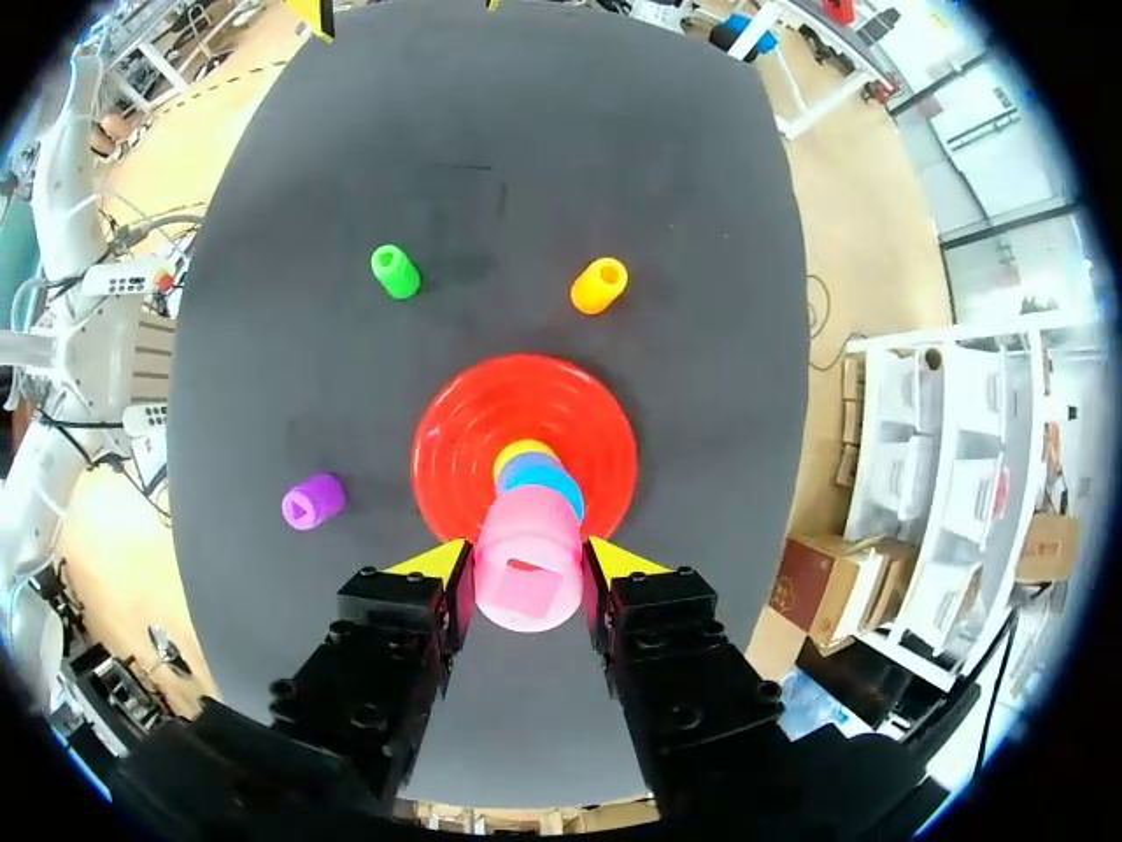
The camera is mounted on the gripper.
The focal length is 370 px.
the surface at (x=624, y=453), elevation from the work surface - 0.018 m
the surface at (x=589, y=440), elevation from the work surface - 0.020 m
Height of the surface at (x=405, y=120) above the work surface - 0.000 m
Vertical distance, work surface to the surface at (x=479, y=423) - 0.021 m
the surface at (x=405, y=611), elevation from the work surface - 0.206 m
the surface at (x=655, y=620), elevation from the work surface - 0.210 m
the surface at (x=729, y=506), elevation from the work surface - 0.000 m
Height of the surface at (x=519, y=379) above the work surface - 0.020 m
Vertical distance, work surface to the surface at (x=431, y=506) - 0.020 m
